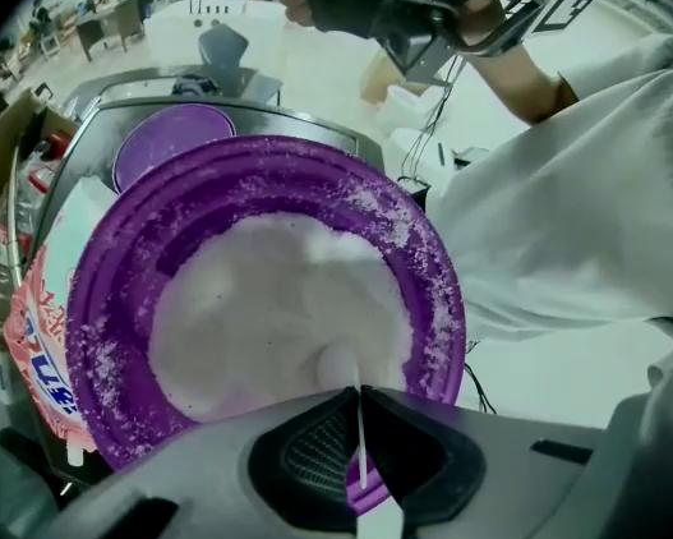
Pixel (183,207) lies at roughly 0.07 metres from the camera.
In this image, the depth of pixel (322,254) is roughly 0.12 metres.
Checking pixel (335,266) against pixel (173,256), the farther from the camera turns out to be pixel (335,266).
The actual distance between pixel (185,345) and pixel (322,254) is close to 0.10 metres.
Pixel (406,386) sits 0.10 metres from the camera.
The estimated depth of pixel (321,210) from the camera is 0.11 metres.
The distance between the lens and pixel (185,345) is 0.10 metres.
The straight-line distance between pixel (406,386) and pixel (335,266) is 0.09 metres.
